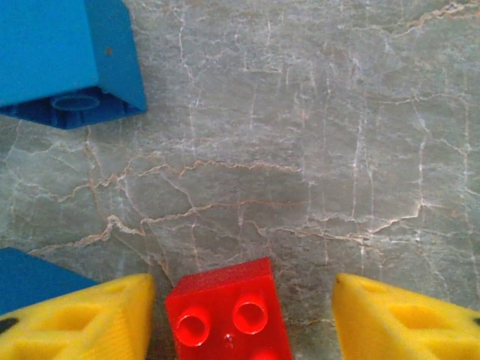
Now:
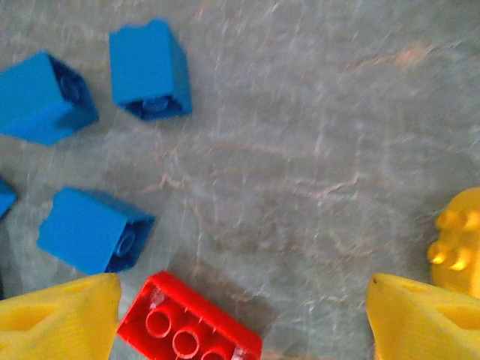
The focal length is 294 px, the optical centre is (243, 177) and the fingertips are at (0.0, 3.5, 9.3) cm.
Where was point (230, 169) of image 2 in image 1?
[217, 203]
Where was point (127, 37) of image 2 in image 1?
out of view
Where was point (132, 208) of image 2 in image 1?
[67, 272]
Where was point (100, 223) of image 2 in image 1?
out of view
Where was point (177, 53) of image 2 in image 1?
[106, 7]
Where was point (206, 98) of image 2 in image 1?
[169, 85]
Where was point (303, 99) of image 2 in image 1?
[329, 80]
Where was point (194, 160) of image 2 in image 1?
[157, 189]
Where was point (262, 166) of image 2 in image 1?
[269, 195]
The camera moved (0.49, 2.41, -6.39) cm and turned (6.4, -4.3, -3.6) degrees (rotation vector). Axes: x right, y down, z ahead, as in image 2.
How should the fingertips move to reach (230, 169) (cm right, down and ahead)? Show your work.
Same point in image 1: (217, 203)
Lens distortion: small
With the camera's turn undone = (217, 203) rotated by (-6.4, 4.3, 3.6) degrees = (236, 235)
Parallax in y = 235 - 169 = 66 px
Pixels from centre = 235 - 177 = 58 px
Depth = (focal length · move down - pixels from centre · move ahead) / parallax = (294 · 2.41 - 58 · (-6.39)) / 66 = (708.54 - (-370.62)) / 66 = 1079.16 / 66 = 16.4 cm
Right of the camera = (x - centre x) · depth / focal length = (230 - 243) · 16.4 / 294 = -0.7 cm
Down from the camera = (y - centre y) · depth / focal length = (169 - 177) · 16.4 / 294 = -0.4 cm
From the fingertips = (right, down, depth) - fingertips = (-0.7, -0.4, 16.4) - (0.0, 3.5, 9.3) = (-0.7, -3.9, 7.1) cm
Between the fingers? no
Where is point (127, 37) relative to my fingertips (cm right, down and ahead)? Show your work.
Same point in image 1: out of view, so can't triangulate
Depth by eye ≈ 14.8 cm
Right of the camera = (x - centre x) · depth / focal length = (127 - 243) · 14.8 / 294 = -5.8 cm
Down from the camera = (y - centre y) · depth / focal length = (37 - 177) · 14.8 / 294 = -7.0 cm
From the fingertips = (right, down, depth) - fingertips = (-5.8, -7.0, 14.8) - (0.0, 3.5, 9.3) = (-5.8, -10.5, 5.5) cm
Between the fingers? no
